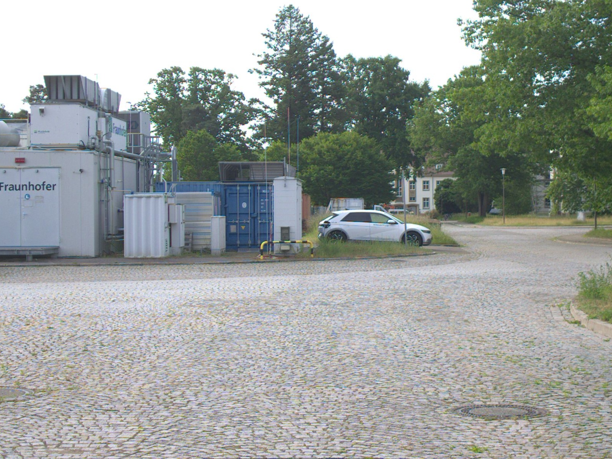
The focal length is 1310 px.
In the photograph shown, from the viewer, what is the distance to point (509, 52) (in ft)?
208

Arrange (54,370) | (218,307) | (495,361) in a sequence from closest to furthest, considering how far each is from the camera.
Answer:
(54,370)
(495,361)
(218,307)

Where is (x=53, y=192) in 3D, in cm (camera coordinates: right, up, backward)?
(-824, 121, -4264)

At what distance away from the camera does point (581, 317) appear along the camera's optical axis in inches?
842

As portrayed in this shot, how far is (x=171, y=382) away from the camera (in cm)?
1210

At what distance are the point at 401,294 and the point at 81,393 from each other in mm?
14778

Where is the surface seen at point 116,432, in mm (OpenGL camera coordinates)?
(-1340, -1425, -9237)

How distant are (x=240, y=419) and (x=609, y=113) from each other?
47437 mm

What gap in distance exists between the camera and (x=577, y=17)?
62963 millimetres

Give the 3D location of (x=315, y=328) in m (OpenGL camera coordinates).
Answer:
(0.13, -1.35, -17.88)

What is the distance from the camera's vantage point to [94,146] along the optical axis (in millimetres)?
42971

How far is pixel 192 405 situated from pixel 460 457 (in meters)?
2.93

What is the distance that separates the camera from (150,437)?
899 cm

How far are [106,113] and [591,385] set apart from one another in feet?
114

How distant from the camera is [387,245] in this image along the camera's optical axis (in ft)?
157

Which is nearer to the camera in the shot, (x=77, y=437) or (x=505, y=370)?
(x=77, y=437)

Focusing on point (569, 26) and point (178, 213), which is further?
point (569, 26)

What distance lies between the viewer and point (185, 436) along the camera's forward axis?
9094 millimetres

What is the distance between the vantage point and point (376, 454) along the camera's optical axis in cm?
842

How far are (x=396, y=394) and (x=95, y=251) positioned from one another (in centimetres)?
3219

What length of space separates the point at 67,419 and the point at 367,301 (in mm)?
14085

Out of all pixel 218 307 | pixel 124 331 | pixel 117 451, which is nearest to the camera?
pixel 117 451

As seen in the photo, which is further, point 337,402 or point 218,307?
point 218,307
